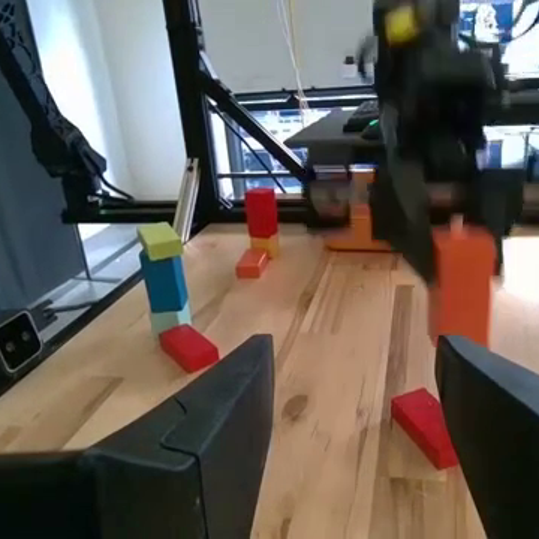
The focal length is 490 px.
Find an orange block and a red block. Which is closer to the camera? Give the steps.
Orange block: pixel (461, 294), depth ≈ 25.6 cm
Red block: pixel (192, 351), depth ≈ 42.5 cm
Depths: 25.6 < 42.5
Closer to the camera: orange block
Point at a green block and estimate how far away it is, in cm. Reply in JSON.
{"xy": [162, 244], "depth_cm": 41.9}
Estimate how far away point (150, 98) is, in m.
3.549
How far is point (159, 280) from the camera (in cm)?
44.6
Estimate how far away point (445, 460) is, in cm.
30.5
